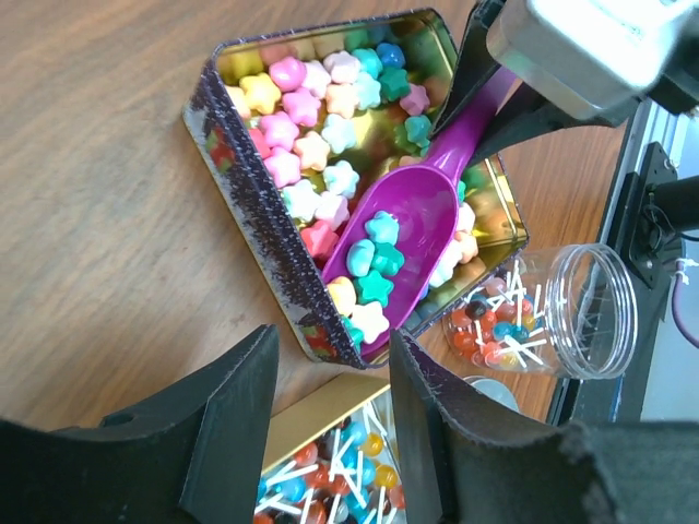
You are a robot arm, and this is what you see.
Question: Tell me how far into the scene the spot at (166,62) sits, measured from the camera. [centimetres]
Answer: Roughly 22.6 centimetres

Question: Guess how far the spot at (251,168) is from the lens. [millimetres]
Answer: Roughly 195 millimetres

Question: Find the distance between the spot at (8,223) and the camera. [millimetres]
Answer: Roughly 182 millimetres

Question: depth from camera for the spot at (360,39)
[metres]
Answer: Roughly 0.268 metres

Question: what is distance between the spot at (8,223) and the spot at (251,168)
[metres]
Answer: Roughly 0.106 metres

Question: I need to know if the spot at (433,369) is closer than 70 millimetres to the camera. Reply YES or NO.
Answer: NO

